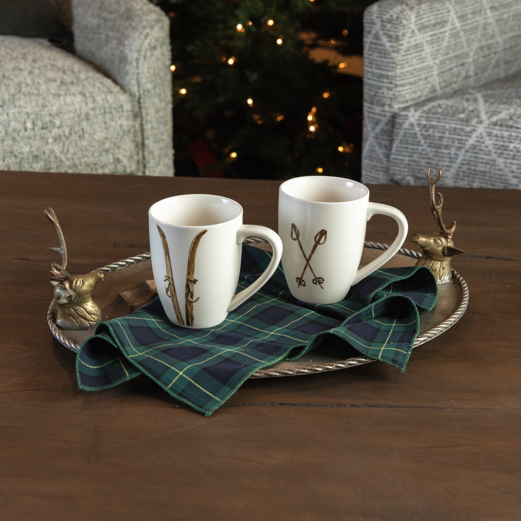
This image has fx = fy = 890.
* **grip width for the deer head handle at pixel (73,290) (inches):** 1.9
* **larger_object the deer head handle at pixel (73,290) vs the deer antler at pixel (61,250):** deer head handle
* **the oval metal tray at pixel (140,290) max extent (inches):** 16.1
